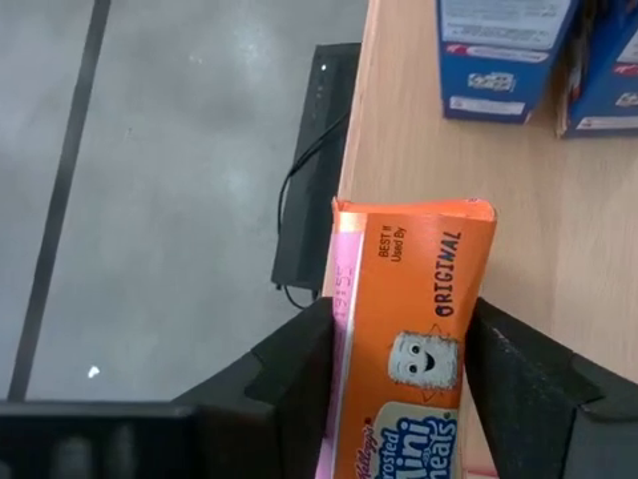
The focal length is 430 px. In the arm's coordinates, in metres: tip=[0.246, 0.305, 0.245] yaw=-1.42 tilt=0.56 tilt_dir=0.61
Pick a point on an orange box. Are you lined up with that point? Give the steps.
Orange box: pixel (404, 334)
Spot straight below the gripper: (404, 318)
Error right in the image ~ 0.004 m
Error up in the image ~ -0.003 m
Image right, in the arm's axes = (cos(yaw), sin(yaw)) = (cos(-1.42), sin(-1.42)) = (0.150, -0.989)
Image up, in the arm's axes = (-sin(yaw), cos(yaw)) = (0.989, 0.150)
Move = error right * image right + error up * image up = 0.004 * (0.150, -0.989) + (-0.003) * (0.989, 0.150) = (-0.002, -0.004) m
New position = tip + move = (0.246, 0.305) + (-0.002, -0.004) = (0.244, 0.301) m
Length of the move = sqrt((-0.002)**2 + (-0.004)**2) = 0.004 m
Lined up (within 0.02 m)? 0.004 < 0.02, so yes
